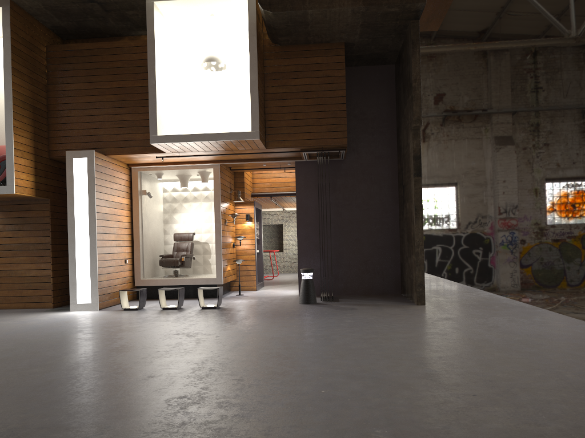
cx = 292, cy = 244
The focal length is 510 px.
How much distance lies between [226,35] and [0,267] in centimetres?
670

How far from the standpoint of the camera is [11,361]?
5369 mm

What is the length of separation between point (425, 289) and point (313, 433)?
953cm

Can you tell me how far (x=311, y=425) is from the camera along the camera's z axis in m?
3.23

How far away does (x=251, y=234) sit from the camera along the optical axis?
1301 cm

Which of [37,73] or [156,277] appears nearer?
[37,73]

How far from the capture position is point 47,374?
4754 mm

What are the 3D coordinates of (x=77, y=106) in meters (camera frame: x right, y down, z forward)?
(-4.33, -2.79, 10.22)

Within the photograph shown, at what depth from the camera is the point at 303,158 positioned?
1078 cm

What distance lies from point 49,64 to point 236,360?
27.2 ft

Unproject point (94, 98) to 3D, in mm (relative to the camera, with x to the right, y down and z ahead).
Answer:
(-3988, -2944, 10195)

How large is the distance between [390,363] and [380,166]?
23.1 feet

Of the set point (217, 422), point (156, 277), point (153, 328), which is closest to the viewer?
point (217, 422)

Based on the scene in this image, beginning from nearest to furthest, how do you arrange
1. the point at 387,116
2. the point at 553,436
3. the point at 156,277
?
the point at 553,436
the point at 387,116
the point at 156,277

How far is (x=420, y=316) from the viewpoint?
7.82m

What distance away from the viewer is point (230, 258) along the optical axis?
12.3 meters

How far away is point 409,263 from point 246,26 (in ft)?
19.0

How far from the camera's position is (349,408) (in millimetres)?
3560

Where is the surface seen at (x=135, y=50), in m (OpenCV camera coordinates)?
(-3.15, -3.89, 10.13)

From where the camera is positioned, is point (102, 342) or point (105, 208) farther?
point (105, 208)

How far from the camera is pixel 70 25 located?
10.3 metres

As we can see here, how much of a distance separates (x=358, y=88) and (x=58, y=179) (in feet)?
22.1

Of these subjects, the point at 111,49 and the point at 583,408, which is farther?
the point at 111,49
